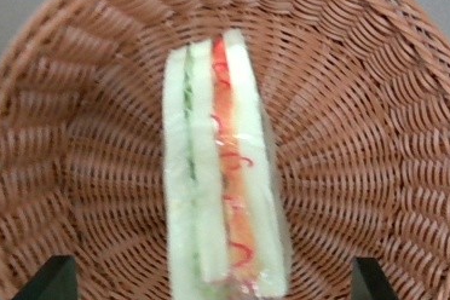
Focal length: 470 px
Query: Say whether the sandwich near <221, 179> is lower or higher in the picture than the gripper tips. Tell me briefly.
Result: The sandwich near <221, 179> is higher in the picture.
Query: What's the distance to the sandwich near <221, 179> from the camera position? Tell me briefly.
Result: The depth of the sandwich near <221, 179> is 21.6 cm.
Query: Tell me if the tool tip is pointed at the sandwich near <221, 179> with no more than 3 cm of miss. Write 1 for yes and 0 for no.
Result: 1
